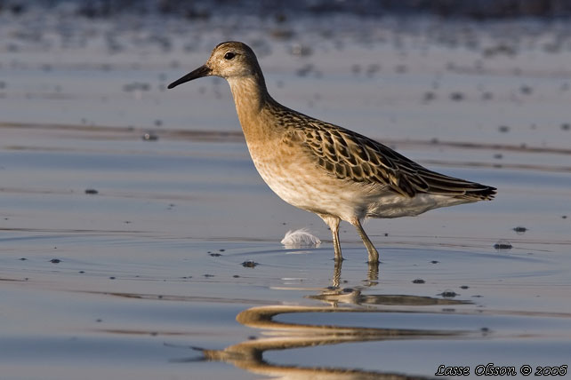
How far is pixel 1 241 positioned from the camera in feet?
31.2

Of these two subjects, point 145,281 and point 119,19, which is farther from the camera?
point 119,19

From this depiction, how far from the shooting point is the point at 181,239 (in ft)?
32.3

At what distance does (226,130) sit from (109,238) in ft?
17.0

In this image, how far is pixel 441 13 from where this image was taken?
1048 inches

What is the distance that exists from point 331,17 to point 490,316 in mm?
18569

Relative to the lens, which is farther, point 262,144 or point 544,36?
point 544,36

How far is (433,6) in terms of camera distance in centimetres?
2691

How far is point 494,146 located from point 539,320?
263 inches

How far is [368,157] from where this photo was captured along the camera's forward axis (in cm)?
931

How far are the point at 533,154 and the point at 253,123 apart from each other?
17.1 ft

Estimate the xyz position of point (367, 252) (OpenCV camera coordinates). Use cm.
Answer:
(69, 53, 973)

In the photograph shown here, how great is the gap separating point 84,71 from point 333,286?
10.4m

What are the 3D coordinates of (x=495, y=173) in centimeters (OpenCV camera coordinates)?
(232, -18, 1277)

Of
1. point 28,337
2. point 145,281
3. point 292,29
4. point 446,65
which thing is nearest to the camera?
point 28,337

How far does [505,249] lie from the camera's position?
31.8 ft

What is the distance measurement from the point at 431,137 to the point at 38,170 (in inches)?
192

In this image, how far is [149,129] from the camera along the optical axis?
14.5 metres

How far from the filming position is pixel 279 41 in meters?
22.1

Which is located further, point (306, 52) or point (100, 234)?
point (306, 52)

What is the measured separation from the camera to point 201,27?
77.9 feet

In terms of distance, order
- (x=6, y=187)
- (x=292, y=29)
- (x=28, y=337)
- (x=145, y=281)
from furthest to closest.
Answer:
(x=292, y=29)
(x=6, y=187)
(x=145, y=281)
(x=28, y=337)

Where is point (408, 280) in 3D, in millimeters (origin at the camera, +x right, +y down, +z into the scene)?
(925, 678, 8695)
